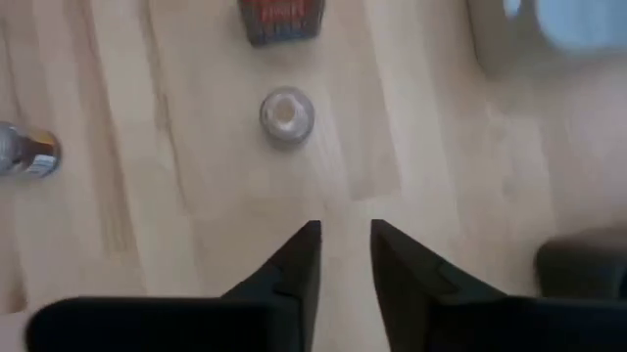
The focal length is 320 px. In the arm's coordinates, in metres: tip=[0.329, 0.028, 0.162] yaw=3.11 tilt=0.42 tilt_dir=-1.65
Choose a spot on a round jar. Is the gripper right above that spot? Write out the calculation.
Round jar: pixel (285, 115)
Spot straight below the gripper: (322, 209)
Error right in the image ≈ -0.029 m
Error up in the image ≈ 0.068 m
Image right, in the arm's axes = (cos(yaw), sin(yaw)) = (cos(3.11), sin(3.11)) = (-1.000, 0.032)
Image up, in the arm's axes = (-sin(yaw), cos(yaw)) = (-0.032, -1.000)
Move = error right × image right + error up × image up = -0.029 × (-1.000, 0.032) + 0.068 × (-0.032, -1.000) = (0.027, -0.069) m
New position = tip + move = (0.329, 0.028) + (0.027, -0.069) = (0.356, -0.041) m
Distance to move = √(0.027² + (-0.069)²) = 0.074 m
Lined up (within 0.02 m)? 0.074 ≥ 0.02, so no
